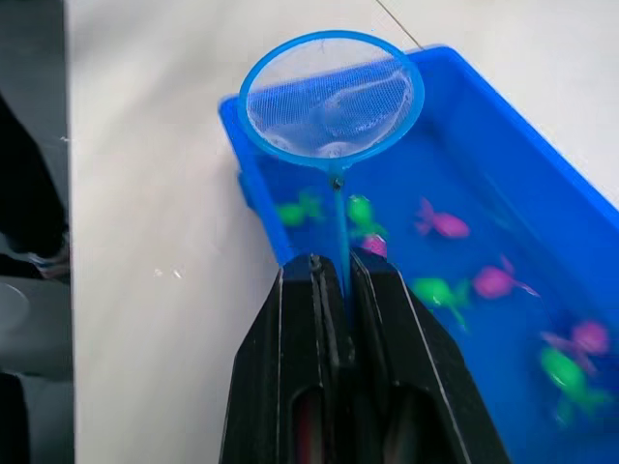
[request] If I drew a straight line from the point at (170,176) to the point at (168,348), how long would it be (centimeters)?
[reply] 14.7 cm
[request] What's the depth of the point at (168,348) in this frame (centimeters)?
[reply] 24.8 cm
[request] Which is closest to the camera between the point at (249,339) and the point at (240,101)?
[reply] The point at (249,339)
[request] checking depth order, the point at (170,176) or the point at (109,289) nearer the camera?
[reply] The point at (109,289)
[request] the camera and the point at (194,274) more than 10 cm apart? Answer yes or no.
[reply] Yes
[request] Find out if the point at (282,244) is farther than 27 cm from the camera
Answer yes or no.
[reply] No
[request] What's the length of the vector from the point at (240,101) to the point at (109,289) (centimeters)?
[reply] 18.9 cm
